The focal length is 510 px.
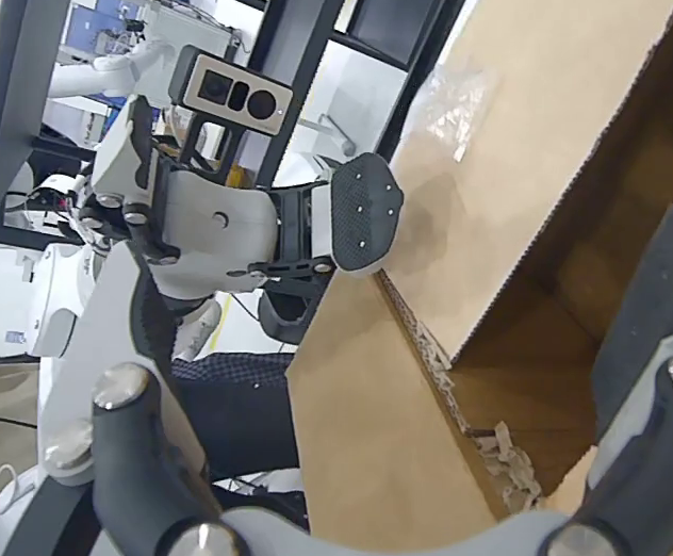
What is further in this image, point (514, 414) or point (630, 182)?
point (630, 182)

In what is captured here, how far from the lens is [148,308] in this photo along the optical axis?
0.344ft

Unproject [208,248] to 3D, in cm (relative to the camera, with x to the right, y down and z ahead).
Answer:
(-6.1, -1.5, 26.1)

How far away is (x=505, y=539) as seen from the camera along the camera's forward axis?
0.221 feet

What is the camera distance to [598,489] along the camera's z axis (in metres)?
0.070

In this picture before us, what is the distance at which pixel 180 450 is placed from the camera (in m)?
0.085

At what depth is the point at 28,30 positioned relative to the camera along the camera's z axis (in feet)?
2.082

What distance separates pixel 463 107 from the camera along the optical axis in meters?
0.248

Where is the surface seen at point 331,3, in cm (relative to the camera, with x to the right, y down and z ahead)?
(-1.3, -36.0, 64.4)

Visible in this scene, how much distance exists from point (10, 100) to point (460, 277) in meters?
0.665

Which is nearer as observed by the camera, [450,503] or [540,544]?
[540,544]

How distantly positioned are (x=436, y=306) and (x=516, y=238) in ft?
0.188

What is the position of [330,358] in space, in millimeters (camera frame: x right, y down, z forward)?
(-3, 47, 328)

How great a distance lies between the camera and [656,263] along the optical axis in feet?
0.280

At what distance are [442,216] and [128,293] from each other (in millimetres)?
176

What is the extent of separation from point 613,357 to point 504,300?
238mm

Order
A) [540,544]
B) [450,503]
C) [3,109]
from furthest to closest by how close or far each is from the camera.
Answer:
[3,109] > [450,503] > [540,544]

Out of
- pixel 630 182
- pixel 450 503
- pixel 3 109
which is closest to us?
pixel 450 503

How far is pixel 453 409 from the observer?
0.747 ft

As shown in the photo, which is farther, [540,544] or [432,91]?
[432,91]

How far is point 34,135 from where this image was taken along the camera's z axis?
0.901m

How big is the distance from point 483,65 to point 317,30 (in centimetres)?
49.0

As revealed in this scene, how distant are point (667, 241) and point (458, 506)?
157mm
